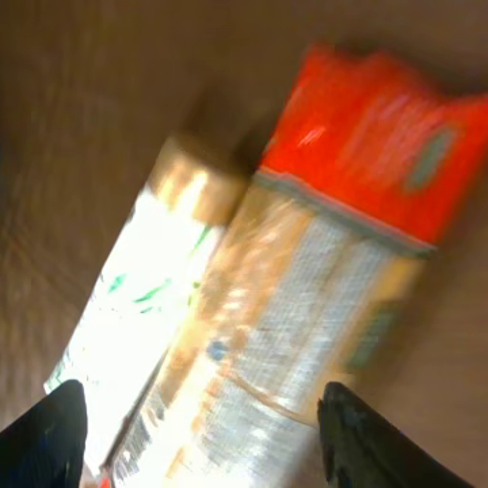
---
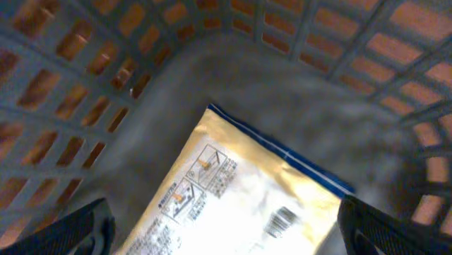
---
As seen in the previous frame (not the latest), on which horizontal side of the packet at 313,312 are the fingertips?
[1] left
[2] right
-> [1]
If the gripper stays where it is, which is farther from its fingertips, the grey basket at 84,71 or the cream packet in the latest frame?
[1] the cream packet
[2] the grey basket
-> [2]
